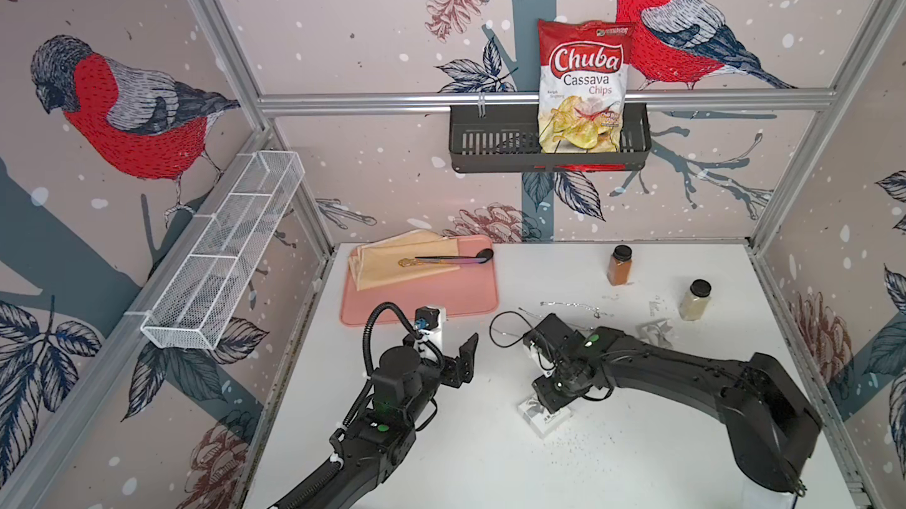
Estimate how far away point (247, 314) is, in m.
0.953
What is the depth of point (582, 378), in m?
0.655
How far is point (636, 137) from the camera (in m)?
0.950
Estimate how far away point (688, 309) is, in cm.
103.9
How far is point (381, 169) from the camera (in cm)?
108.7
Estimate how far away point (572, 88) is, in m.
0.862
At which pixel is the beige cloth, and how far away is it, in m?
(375, 265), 1.185 m
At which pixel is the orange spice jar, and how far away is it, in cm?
(620, 268), 110.4 cm
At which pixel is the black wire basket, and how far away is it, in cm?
(485, 138), 95.5 cm
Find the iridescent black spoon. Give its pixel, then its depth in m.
(486, 255), 1.181 m
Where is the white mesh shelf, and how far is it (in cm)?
(222, 245), 80.1 cm
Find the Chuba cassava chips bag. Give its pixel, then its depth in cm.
(583, 65), 84.5 cm
